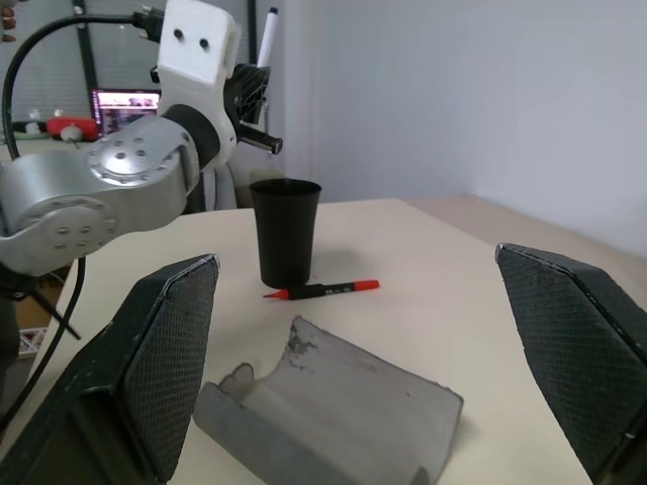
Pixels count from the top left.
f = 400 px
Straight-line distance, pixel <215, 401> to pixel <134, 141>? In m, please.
Around 0.185 m.

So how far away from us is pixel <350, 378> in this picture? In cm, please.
Around 33.0 cm.

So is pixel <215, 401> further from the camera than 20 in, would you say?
Nope.

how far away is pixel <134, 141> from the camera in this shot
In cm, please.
Around 25.5 cm.

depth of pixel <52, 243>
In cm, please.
Around 23.2 cm.

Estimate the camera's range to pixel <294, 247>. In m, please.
Around 0.486 m.

